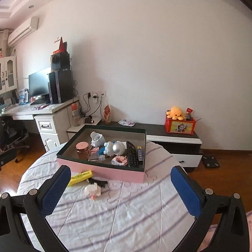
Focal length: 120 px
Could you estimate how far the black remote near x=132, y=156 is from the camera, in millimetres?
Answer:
389 millimetres
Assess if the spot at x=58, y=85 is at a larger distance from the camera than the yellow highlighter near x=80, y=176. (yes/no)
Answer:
yes
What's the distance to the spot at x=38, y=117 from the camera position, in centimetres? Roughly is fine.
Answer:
102 centimetres
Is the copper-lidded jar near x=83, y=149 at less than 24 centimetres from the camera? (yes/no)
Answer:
no
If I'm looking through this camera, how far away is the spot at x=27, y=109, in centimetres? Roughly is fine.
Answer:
112 centimetres
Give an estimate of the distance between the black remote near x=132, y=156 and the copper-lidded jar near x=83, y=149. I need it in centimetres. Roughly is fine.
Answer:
17 centimetres
